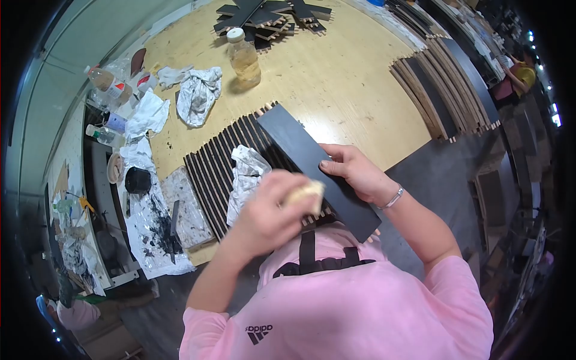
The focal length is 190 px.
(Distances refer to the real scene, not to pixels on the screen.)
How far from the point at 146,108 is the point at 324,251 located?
734 millimetres

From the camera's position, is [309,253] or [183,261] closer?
[309,253]

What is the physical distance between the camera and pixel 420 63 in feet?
1.330

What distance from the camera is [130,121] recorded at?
0.491 meters

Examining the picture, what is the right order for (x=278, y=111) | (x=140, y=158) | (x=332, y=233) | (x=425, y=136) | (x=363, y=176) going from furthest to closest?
1. (x=140, y=158)
2. (x=425, y=136)
3. (x=332, y=233)
4. (x=278, y=111)
5. (x=363, y=176)

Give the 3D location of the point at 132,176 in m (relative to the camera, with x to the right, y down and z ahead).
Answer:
(-0.515, 0.003, 0.459)

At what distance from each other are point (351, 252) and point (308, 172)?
193 mm

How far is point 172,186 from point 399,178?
1.514 metres

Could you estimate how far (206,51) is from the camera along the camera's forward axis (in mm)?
546

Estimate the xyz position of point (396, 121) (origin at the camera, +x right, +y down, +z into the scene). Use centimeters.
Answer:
(33.9, -16.7, 48.1)

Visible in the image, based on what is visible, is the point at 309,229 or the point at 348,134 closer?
the point at 309,229

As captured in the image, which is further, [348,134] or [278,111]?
[348,134]

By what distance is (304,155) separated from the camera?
1.004 feet

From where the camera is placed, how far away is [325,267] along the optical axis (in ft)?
1.000

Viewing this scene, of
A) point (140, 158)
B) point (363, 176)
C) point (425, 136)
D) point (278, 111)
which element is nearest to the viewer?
point (363, 176)

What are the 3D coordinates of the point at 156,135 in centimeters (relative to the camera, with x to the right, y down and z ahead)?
(-45.5, -13.8, 51.8)

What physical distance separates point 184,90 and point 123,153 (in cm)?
36.9

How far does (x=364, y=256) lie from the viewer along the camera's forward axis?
33.3 cm

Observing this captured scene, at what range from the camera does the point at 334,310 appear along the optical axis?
0.587 ft

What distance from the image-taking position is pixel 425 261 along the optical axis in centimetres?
24.2

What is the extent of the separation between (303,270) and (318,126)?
0.362m

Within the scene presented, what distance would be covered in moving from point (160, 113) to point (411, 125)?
0.847 m

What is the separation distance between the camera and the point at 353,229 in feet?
0.962
